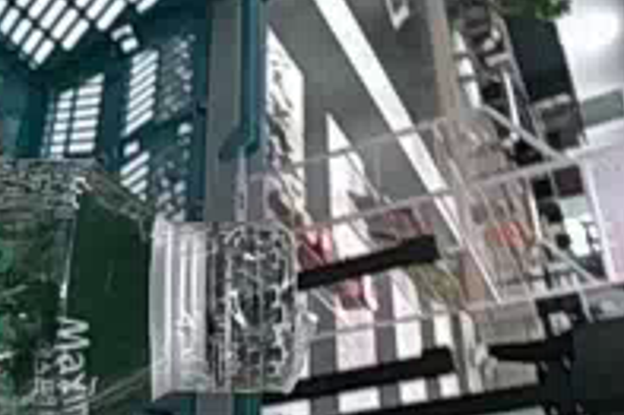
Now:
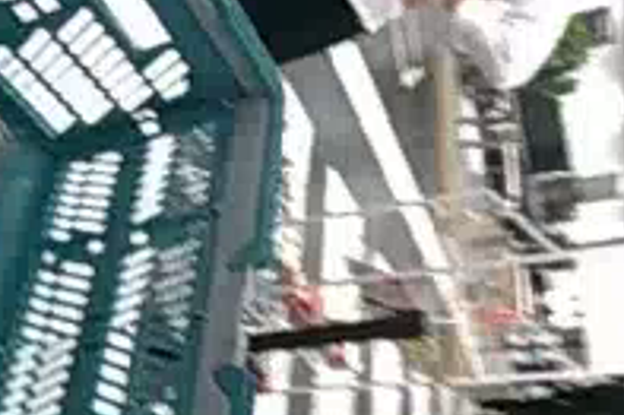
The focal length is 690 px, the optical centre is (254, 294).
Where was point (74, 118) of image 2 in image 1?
[53, 45]
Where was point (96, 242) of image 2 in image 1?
[91, 159]
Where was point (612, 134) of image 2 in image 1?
[610, 51]
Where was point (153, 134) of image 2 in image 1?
[133, 50]
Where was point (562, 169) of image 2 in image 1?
[563, 94]
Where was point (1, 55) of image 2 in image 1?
out of view
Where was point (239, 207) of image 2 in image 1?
[224, 97]
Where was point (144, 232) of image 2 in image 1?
[135, 142]
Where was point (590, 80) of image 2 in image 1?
out of view
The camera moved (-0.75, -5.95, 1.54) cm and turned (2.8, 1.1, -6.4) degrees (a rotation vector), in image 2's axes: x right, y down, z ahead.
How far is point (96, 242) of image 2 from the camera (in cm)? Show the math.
Match in image 1: (91, 159)
Lens distortion: small
Corrected for the turn = (91, 159) rotated by (-2.8, -1.1, 6.4) degrees = (93, 175)
Shift in y = 175 - 242 = -67 px
Pixels from centre = 175 - 294 = -119 px
Depth = (focal length * move down - pixels from centre * move ahead) / shift = (690 * (-5.95) - (-119) * 1.54) / (-67) = (-4105.5 - (-183.26)) / (-67) = -3922.24 / (-67) = 58.5 cm
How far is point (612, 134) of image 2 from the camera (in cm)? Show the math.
Match in image 1: (610, 51)
Lens distortion: small
Corrected for the turn = (610, 51) rotated by (-2.8, -1.1, 6.4) degrees = (611, 130)
Shift in y = 130 - 134 = -4 px, too small to triangulate
Estimated depth ≈ 762.0 cm
